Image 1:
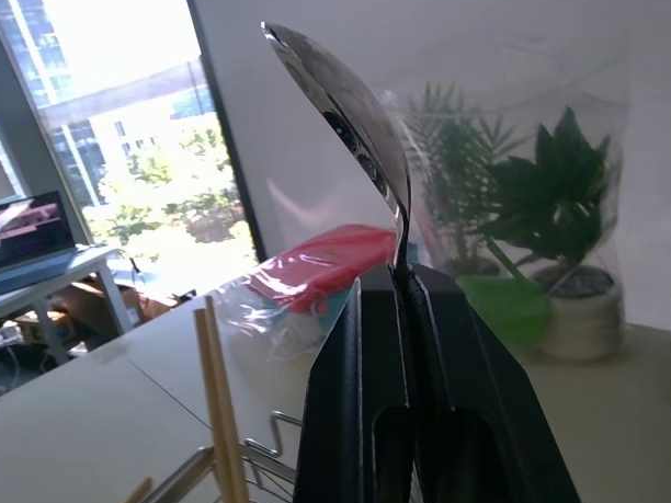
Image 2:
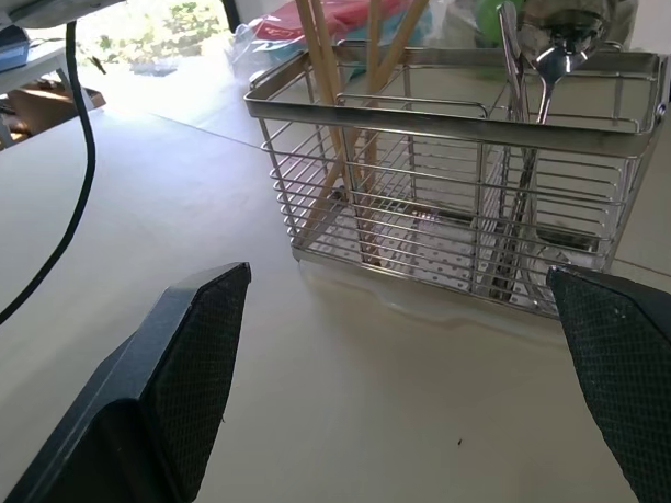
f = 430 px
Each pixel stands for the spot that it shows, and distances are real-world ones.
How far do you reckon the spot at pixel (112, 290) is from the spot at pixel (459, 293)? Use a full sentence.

The segment joining the spot at pixel (112, 290) and the spot at pixel (459, 293) has a length of 27.5 cm.

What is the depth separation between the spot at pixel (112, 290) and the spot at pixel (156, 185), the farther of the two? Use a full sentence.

The spot at pixel (156, 185) sits deeper in the scene than the spot at pixel (112, 290), by 12.6 cm.

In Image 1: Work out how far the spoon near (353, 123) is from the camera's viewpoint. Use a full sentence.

Seen from the camera, the spoon near (353, 123) lies at a depth of 9.7 cm.

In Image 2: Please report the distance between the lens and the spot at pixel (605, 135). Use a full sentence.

The spot at pixel (605, 135) appears at a camera distance of 17.0 cm.

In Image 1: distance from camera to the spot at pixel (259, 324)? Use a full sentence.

The distance from the camera to the spot at pixel (259, 324) is 59.0 cm.

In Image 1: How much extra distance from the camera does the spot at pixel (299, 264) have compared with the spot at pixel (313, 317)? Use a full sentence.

Measured from the camera, the spot at pixel (299, 264) sits behind the spot at pixel (313, 317) by 10.7 cm.

